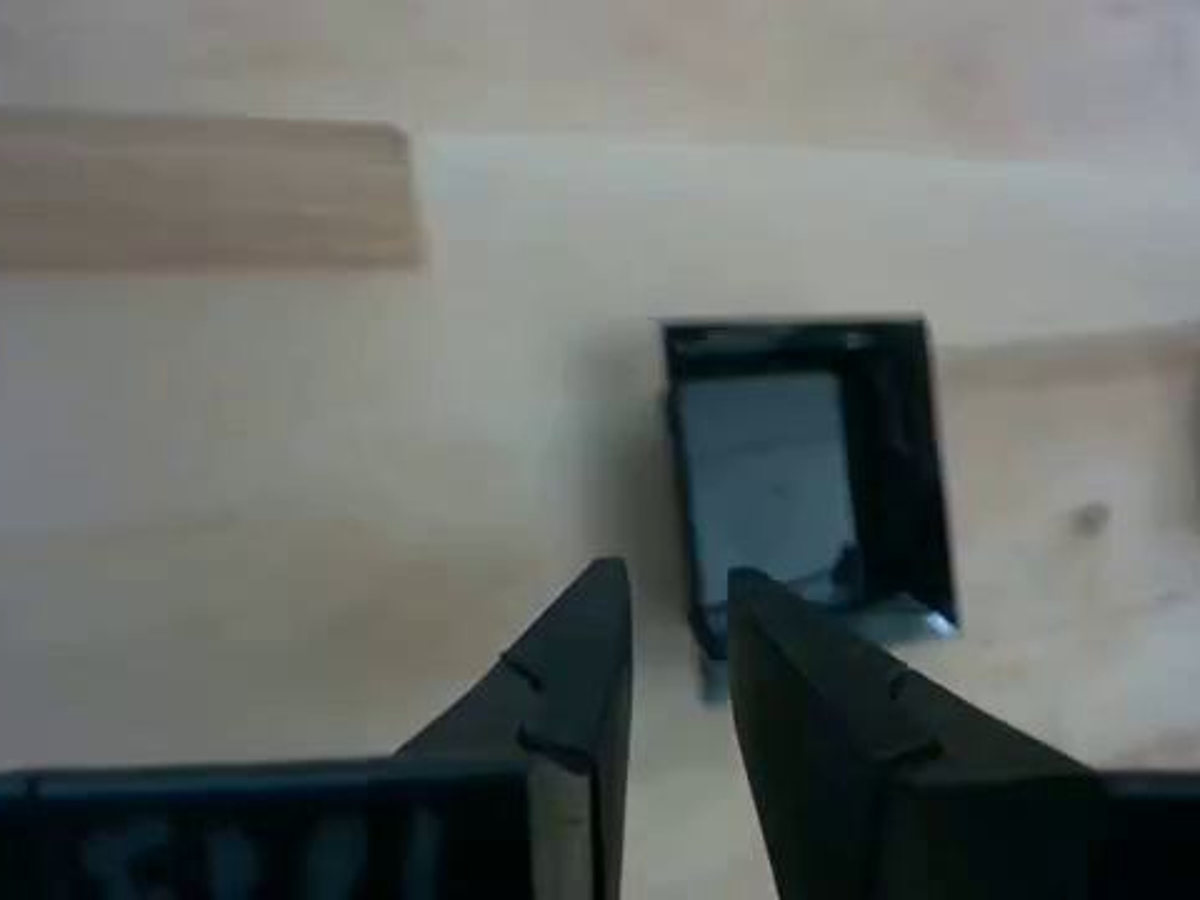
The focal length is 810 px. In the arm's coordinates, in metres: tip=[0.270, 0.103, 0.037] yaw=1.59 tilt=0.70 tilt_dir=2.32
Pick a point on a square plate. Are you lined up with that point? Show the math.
Square plate: at (803, 476)
Going straight down, the gripper lands at: (569, 586)
Gap right in the picture ~ 0.048 m
Gap up in the picture ~ 0.020 m
Picture right, in the arm's axes = (cos(yaw), sin(yaw)) = (cos(1.59), sin(1.59)) = (-0.019, 1.000)
Picture up, in the arm's axes = (-sin(yaw), cos(yaw)) = (-1.000, -0.019)
Move = gap right * picture right + gap up * picture up = 0.048 * (-0.019, 1.000) + 0.020 * (-1.000, -0.019) = (-0.021, 0.048) m
New position = tip + move = (0.270, 0.103) + (-0.021, 0.048) = (0.249, 0.151) m
Length of the move = sqrt((-0.021)**2 + 0.048**2) = 0.052 m
Lined up (within 0.02 m)? 0.052 >= 0.02, so no
